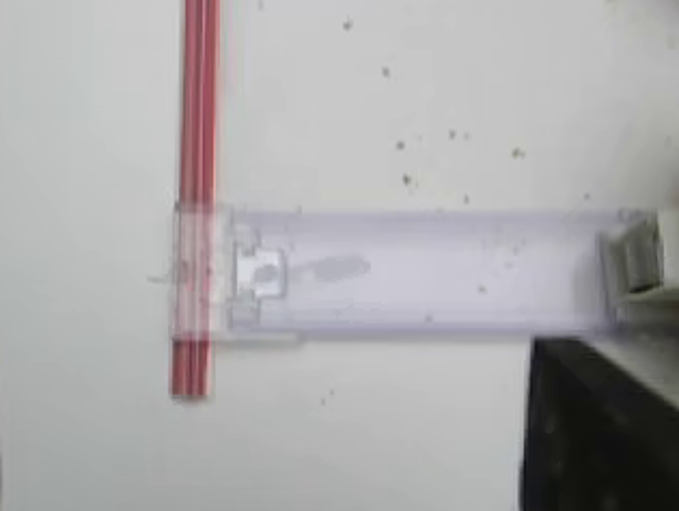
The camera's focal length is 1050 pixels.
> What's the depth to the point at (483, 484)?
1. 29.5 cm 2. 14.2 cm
1. 29.5 cm
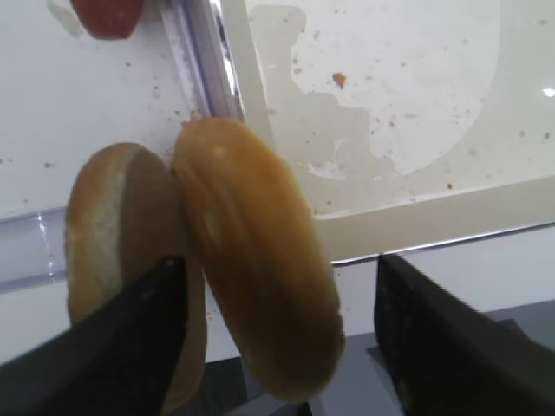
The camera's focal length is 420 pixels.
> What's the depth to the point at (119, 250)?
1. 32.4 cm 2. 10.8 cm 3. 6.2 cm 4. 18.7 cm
2. 10.8 cm
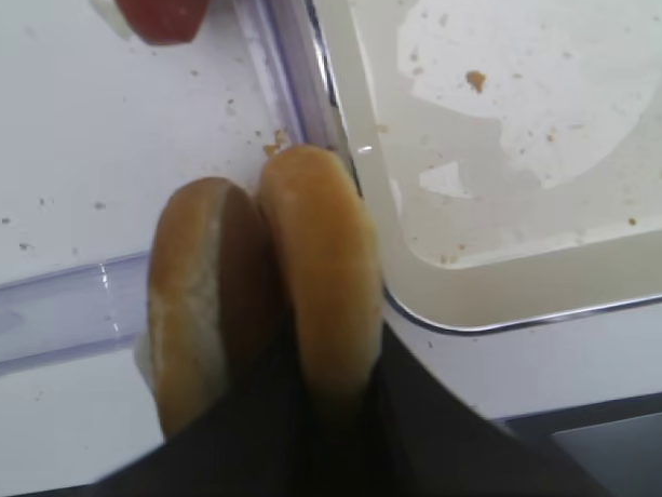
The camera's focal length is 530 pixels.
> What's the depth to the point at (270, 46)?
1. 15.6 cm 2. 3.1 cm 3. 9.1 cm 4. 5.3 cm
1. 15.6 cm
